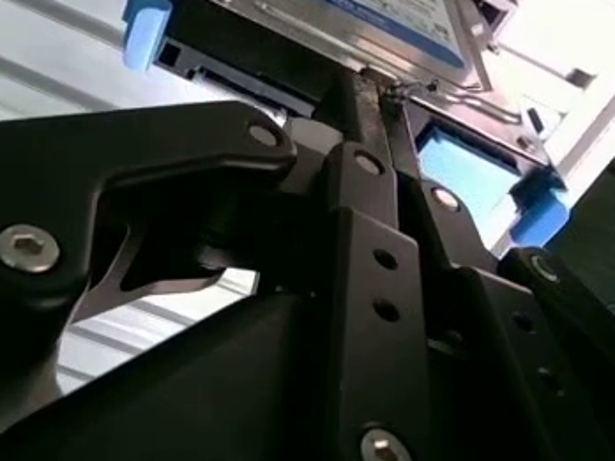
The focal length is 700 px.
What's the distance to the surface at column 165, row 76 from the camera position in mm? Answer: around 336 mm
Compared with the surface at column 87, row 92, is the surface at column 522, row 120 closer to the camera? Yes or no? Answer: yes
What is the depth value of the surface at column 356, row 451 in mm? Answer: around 66 mm
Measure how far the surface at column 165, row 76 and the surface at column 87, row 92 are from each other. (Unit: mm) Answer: around 41 mm
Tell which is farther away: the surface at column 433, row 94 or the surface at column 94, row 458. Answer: the surface at column 433, row 94
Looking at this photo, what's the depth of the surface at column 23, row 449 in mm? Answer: around 60 mm
